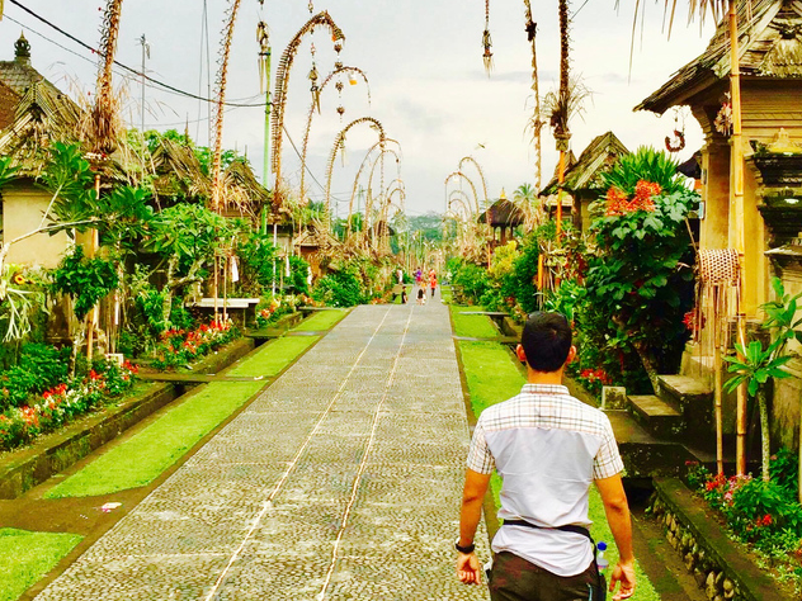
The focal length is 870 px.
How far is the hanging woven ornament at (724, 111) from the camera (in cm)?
685.5
